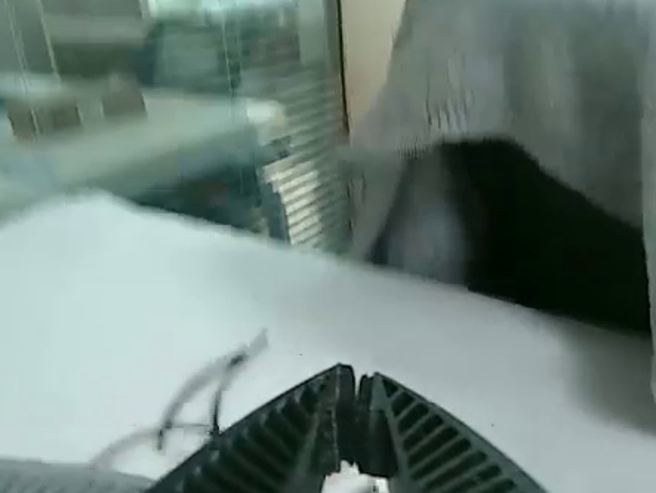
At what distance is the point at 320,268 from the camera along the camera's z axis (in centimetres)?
56.6

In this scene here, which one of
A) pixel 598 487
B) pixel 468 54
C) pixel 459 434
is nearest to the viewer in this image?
pixel 459 434

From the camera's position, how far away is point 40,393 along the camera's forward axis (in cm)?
46.3

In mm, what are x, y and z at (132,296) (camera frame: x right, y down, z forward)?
(-160, 42, 561)

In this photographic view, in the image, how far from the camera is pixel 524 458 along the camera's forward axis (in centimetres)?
35.2

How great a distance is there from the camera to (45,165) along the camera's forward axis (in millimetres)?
901

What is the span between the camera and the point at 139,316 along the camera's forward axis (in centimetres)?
53.4

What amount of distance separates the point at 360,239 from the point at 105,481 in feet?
1.429

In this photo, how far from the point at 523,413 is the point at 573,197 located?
158mm

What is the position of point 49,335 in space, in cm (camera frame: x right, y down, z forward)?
(-21.0, 6.8, 52.2)

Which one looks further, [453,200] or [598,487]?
[453,200]

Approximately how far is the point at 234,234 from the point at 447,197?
8.50 inches

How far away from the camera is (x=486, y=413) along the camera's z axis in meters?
0.389

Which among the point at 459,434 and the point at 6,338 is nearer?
the point at 459,434

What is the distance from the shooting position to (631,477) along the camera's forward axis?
32.9 centimetres

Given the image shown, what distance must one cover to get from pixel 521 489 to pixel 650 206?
0.974 ft

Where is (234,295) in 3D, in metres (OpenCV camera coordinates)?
(-0.075, 0.039, 0.545)

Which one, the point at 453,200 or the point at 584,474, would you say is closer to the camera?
the point at 584,474

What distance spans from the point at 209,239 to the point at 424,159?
227mm

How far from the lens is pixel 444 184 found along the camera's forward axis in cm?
52.8

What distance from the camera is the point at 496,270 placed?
1.834 ft

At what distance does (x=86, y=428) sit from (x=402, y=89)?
29.9 centimetres

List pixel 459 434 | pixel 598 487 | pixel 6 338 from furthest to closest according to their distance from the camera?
pixel 6 338 → pixel 598 487 → pixel 459 434
